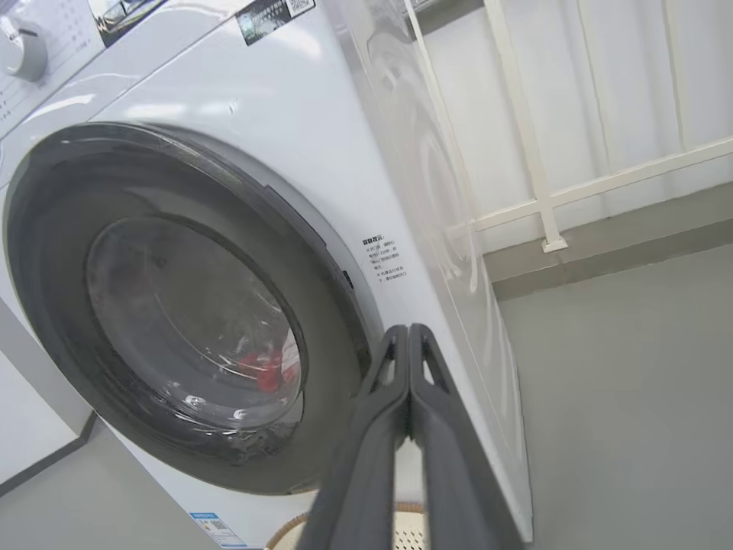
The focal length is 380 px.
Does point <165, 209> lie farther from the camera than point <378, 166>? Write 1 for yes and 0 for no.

1

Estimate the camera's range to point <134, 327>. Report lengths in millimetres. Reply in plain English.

560 mm or so.

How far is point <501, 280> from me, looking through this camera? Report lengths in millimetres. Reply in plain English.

The depth is 1205 mm.

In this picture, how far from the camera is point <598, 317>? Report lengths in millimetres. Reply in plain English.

The depth is 921 mm.

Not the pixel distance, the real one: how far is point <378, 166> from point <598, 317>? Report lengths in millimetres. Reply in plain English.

That's roughly 861 mm.

